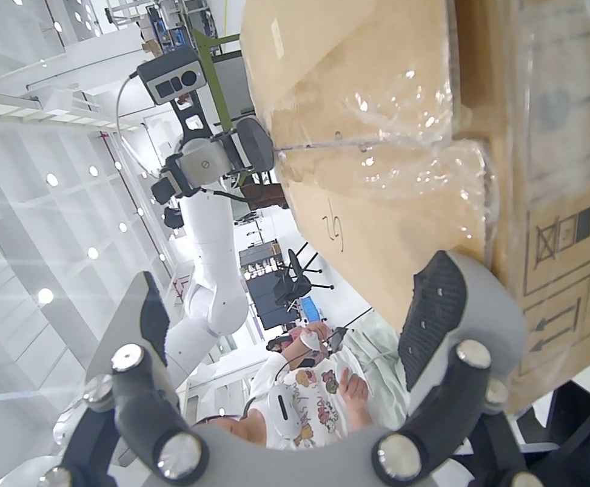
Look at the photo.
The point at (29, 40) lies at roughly 487.5cm from the camera.
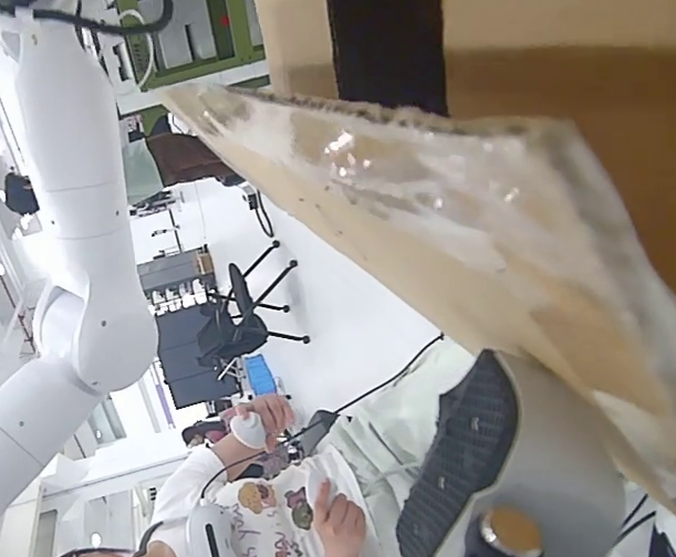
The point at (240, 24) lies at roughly 157.6cm from the camera.
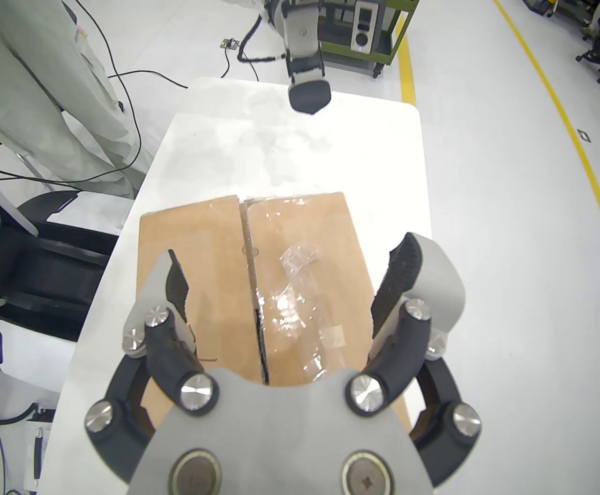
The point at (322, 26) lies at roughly 138.1cm from the camera.
